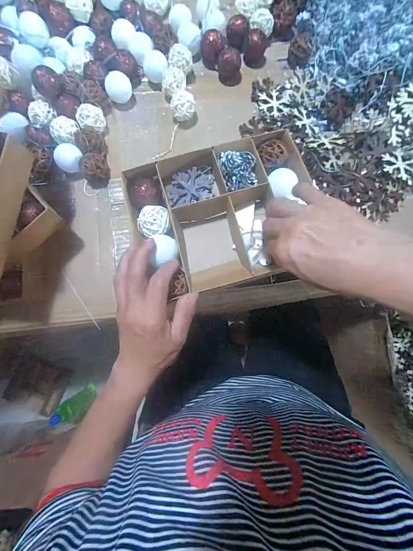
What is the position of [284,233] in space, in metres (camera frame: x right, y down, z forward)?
(0.070, -0.038, 0.219)

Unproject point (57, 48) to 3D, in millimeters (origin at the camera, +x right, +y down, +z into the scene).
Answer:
(-229, -349, 373)

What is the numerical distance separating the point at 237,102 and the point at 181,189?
259 mm

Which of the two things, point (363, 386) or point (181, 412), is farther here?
point (363, 386)

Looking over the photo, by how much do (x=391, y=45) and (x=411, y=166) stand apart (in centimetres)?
17.6

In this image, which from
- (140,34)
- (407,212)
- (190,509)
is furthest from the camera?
(407,212)

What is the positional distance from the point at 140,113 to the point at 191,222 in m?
0.220

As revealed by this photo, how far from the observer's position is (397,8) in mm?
360

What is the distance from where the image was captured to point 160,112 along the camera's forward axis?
1.270 ft

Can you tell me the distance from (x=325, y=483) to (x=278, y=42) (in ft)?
1.955

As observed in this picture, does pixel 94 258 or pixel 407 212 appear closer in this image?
pixel 94 258

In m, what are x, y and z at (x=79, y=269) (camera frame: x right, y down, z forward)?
(-0.181, -0.009, 0.345)

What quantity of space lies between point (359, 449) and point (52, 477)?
13.39 inches

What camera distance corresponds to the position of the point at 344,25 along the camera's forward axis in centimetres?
36.7

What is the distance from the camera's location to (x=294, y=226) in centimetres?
21.0

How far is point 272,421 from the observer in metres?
0.250

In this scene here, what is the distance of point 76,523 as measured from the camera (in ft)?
0.669

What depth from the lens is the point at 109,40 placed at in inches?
15.08

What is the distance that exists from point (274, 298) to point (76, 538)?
0.317 metres

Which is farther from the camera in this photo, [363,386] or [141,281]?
[363,386]

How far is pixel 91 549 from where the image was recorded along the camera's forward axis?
0.195 m

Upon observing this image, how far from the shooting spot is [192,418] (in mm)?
270

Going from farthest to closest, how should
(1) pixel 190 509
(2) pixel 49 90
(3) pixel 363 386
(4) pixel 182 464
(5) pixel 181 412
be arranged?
(3) pixel 363 386, (2) pixel 49 90, (5) pixel 181 412, (4) pixel 182 464, (1) pixel 190 509
